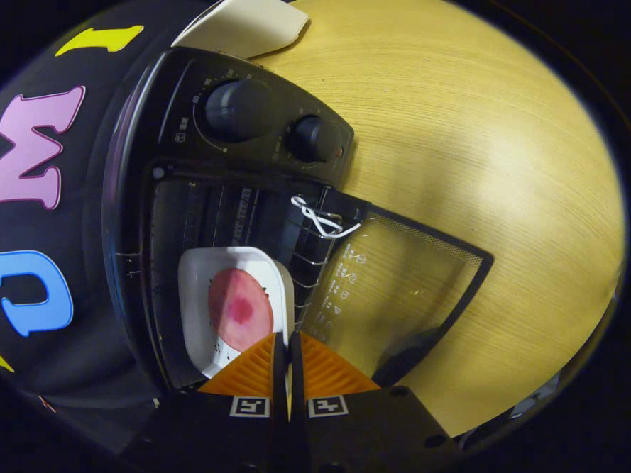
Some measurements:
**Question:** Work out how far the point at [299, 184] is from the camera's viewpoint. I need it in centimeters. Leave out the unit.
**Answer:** 15.6

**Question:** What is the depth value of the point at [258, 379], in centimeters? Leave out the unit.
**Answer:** 8.3

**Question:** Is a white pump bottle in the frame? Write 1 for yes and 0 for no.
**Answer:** 0

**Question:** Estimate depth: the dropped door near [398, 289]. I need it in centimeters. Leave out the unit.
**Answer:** 18.9

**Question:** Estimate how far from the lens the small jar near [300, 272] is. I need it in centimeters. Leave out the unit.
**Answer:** Not in view.

